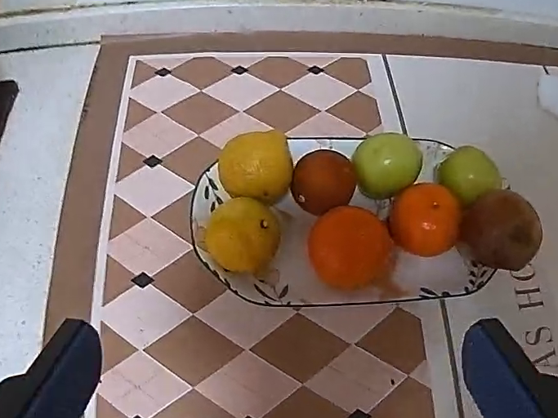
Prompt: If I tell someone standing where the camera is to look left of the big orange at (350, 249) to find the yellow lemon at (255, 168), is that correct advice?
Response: yes

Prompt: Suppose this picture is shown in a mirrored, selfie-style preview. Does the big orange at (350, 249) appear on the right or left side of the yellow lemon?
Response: left

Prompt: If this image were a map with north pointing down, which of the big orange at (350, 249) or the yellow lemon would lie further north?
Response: the big orange

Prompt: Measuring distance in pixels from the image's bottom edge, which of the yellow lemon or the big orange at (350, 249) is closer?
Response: the big orange

